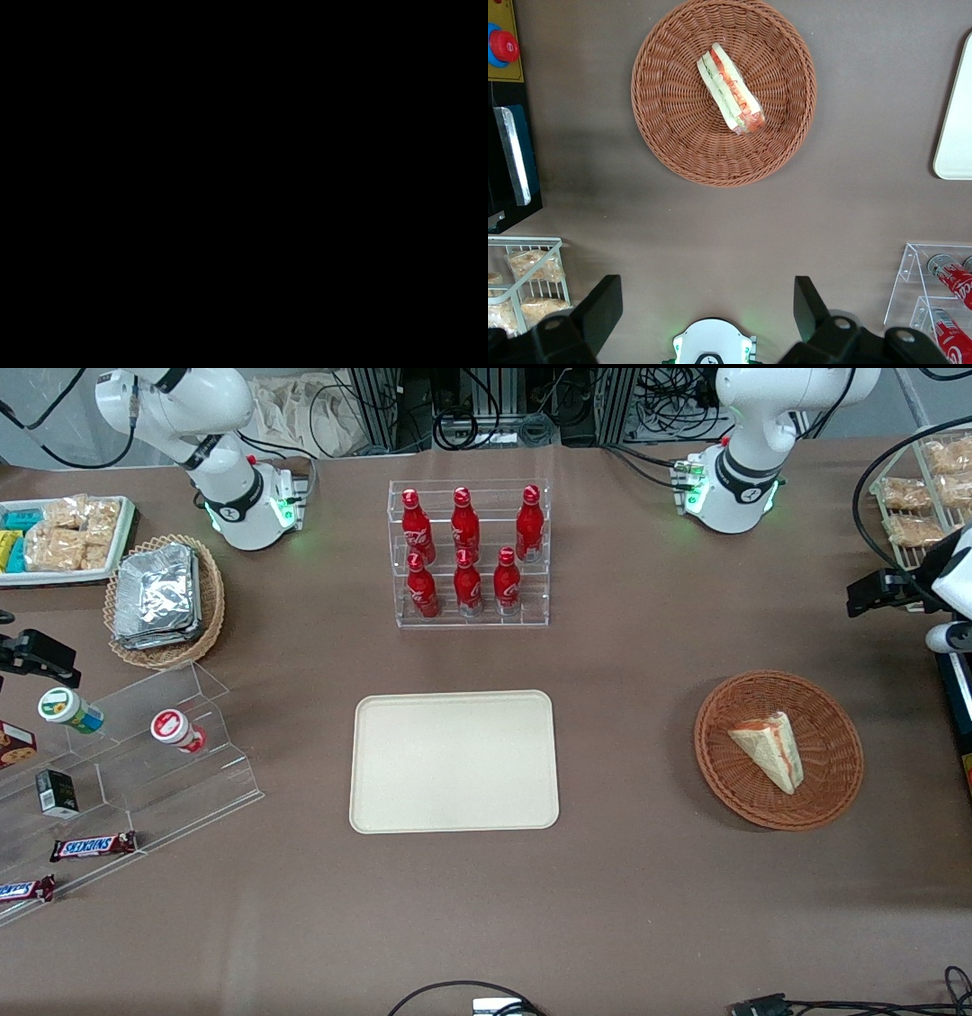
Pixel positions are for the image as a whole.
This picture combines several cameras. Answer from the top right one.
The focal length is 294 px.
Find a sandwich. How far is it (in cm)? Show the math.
Location: (730, 90)
Edges: (714, 99), (743, 82)
Size in pixels = √((743 − 714)² + (99 − 82)²) = 34 px
Real size ≈ 4.9 cm
Distance from the camera = focal length × real size ÷ size in pixels = 294 × 4.9 ÷ 34 = 42.4 cm
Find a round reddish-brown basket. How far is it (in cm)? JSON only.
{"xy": [669, 113], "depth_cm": 51.6}
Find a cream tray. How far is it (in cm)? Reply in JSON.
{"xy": [957, 128], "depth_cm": 52.5}
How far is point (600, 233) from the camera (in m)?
0.615
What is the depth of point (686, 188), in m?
0.577
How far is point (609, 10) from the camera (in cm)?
47.2
